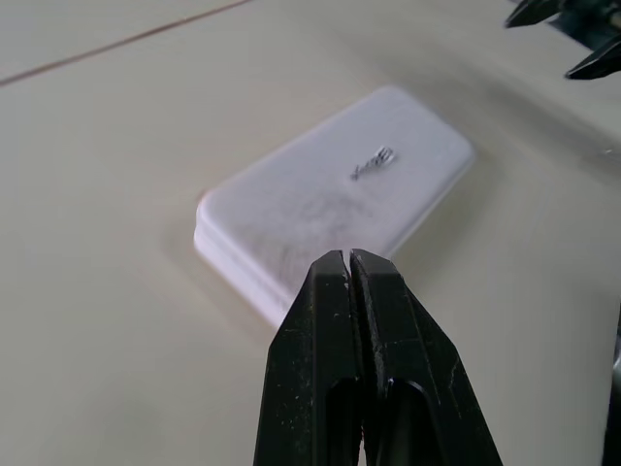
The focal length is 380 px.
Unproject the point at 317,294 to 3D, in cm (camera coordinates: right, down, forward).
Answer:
(0.1, 1.1, 7.2)

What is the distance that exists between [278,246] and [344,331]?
118 mm

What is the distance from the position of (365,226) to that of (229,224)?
2.72 inches

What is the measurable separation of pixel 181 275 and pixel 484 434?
0.162 meters

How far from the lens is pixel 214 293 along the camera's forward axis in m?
0.188

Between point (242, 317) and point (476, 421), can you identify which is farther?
point (242, 317)

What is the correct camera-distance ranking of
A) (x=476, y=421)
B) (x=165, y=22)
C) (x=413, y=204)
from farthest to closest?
(x=165, y=22) > (x=413, y=204) > (x=476, y=421)

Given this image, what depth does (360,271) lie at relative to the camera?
7.8 centimetres

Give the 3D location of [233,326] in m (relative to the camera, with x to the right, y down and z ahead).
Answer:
(-0.036, 0.044, 0.181)

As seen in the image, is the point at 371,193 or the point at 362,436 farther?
the point at 371,193

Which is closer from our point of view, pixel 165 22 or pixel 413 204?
pixel 413 204

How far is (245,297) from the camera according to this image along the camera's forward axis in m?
0.190

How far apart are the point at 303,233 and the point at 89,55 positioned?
0.642ft

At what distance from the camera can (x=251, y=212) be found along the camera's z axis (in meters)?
0.186

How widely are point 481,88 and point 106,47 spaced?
0.332 metres

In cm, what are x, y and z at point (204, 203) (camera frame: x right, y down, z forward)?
(-5.1, -1.5, 18.5)

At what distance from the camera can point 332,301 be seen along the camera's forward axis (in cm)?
7.1

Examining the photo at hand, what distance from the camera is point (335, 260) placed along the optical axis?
0.283ft

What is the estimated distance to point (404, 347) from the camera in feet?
0.203

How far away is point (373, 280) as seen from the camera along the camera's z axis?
0.075 m

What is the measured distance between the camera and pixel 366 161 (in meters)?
0.229

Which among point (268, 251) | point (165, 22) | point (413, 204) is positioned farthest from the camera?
point (165, 22)

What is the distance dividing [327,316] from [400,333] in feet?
0.042
